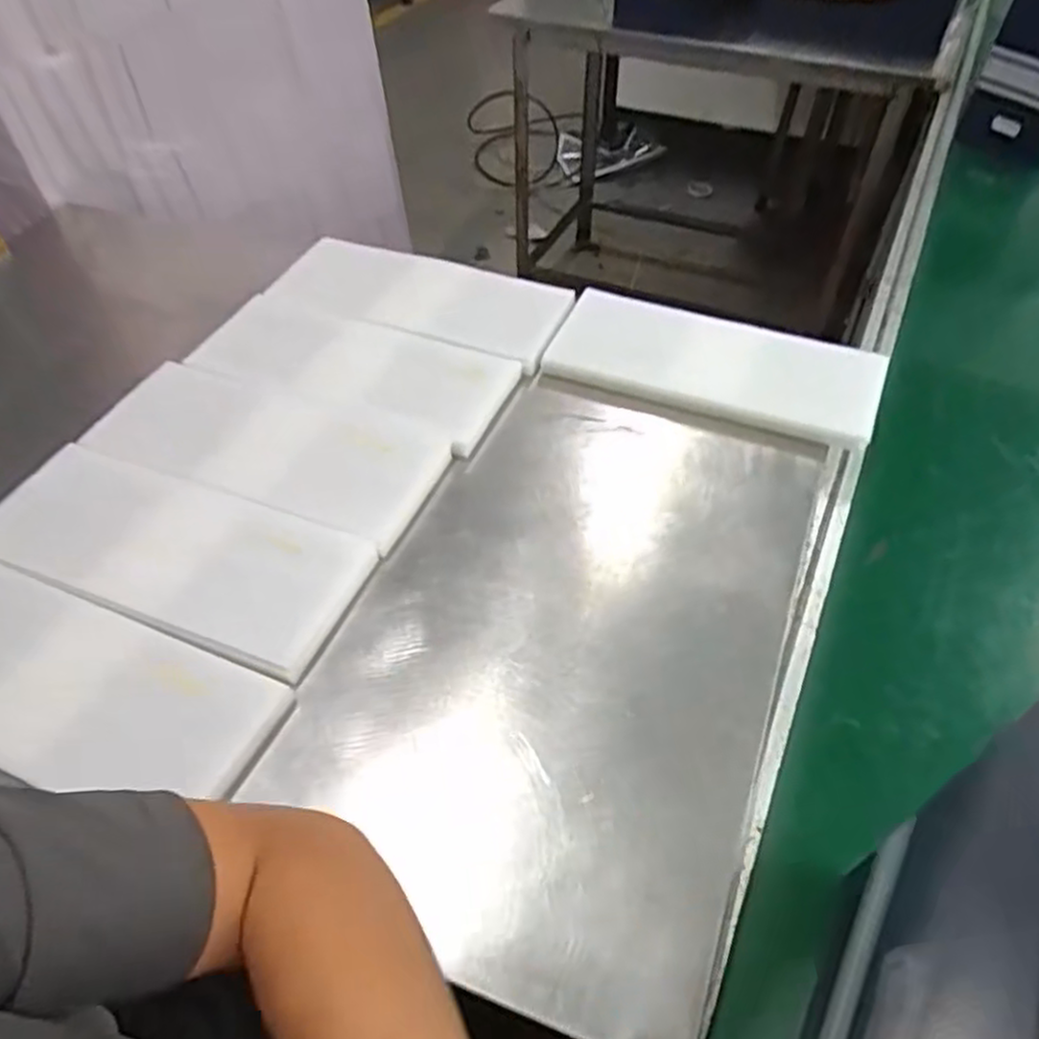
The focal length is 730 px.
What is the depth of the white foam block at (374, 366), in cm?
88.2
